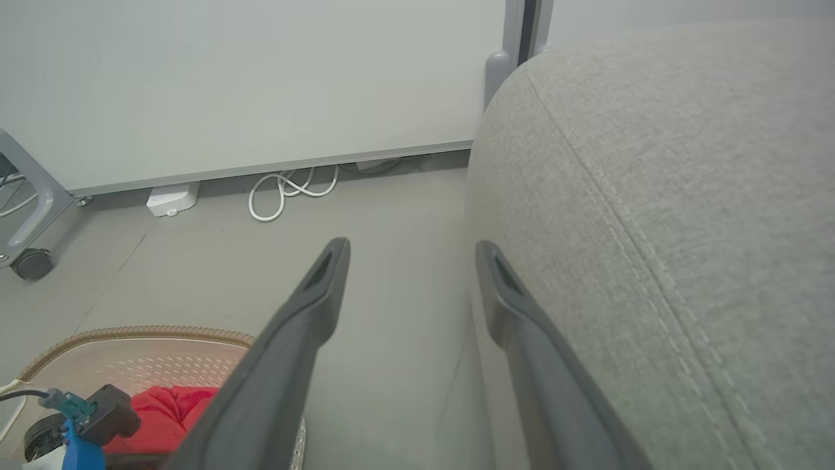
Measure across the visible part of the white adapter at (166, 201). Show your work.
Real size ≈ 10.5 cm
Opposite edges: (146, 204), (196, 197)
Size in pixels = √((196 - 146)² + (204 - 197)²) = 50 px
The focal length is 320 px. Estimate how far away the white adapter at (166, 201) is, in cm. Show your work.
Distance = focal length · real size / size in pixels = 320 · 10.5 / 50 = 67.2 cm
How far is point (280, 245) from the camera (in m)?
0.611
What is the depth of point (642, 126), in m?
0.150
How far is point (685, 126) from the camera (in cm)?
14.0
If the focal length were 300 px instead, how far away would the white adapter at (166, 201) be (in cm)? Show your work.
Distance = focal length · real size / size in pixels = 300 · 10.5 / 50 = 63.0 cm
